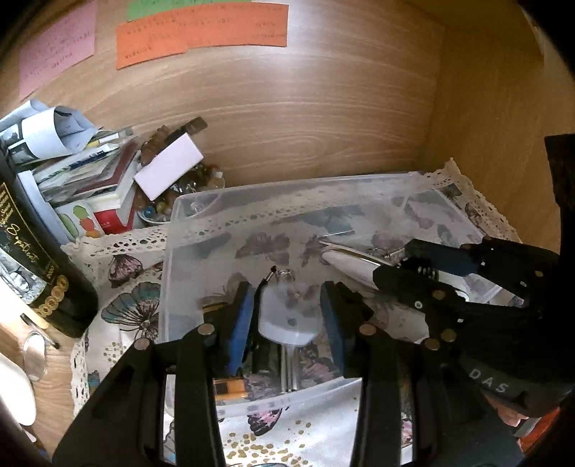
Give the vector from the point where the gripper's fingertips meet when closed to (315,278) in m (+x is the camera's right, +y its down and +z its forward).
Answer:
(0.025, 0.008, 0.068)

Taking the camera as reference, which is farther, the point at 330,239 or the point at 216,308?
the point at 330,239

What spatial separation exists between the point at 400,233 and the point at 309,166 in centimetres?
17.1

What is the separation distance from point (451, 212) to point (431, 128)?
0.190 meters

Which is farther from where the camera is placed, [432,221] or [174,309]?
[432,221]

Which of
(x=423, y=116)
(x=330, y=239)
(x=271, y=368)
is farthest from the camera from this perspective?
(x=423, y=116)

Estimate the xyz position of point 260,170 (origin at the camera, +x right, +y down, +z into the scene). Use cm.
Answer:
(-4.0, -8.9, 30.7)

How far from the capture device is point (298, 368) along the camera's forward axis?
0.451 feet

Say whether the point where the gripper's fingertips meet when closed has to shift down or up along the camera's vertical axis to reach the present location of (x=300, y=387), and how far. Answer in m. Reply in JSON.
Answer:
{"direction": "down", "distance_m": 0.075}

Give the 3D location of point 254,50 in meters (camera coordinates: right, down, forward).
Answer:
(-0.039, -0.213, 0.192)

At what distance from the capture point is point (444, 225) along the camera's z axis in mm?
263

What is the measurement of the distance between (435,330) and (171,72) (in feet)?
1.032

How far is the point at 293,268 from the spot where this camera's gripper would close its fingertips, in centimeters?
7.6

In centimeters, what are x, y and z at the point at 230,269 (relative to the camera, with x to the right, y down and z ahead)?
(-5.3, 3.5, 20.1)

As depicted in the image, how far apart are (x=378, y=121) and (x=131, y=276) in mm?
406

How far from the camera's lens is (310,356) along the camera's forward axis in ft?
0.475

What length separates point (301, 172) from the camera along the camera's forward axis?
0.335m

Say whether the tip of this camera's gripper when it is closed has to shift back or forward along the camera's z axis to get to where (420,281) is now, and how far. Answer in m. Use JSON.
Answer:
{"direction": "back", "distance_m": 0.026}

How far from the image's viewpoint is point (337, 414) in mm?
111

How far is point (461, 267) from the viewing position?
0.365ft

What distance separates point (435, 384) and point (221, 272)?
18.8cm

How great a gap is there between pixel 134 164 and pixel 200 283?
138 millimetres

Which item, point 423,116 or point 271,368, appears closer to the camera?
point 271,368

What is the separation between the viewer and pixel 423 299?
9.4 cm

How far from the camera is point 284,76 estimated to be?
0.747 ft

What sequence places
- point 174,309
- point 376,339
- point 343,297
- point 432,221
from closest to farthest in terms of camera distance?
point 376,339 < point 343,297 < point 174,309 < point 432,221

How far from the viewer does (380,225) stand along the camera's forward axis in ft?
0.845
